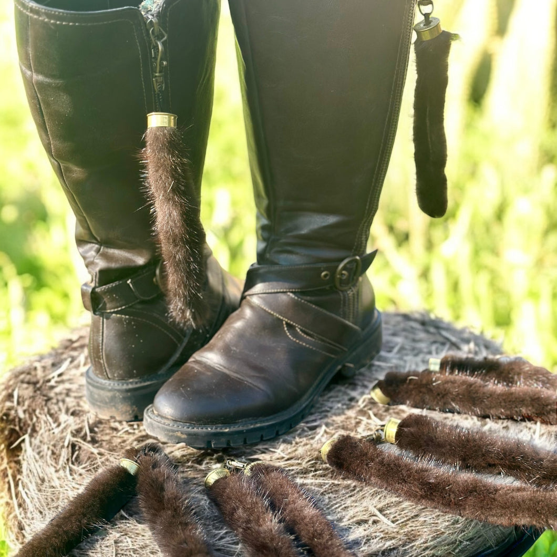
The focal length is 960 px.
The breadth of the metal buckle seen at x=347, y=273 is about 0.9 inches.
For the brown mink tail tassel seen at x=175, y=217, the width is 1.5 inches.
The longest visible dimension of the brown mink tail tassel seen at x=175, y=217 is 7.2 inches.
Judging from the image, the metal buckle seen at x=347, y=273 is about 1.5 inches long.
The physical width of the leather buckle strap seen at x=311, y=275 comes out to 1.0 inches.
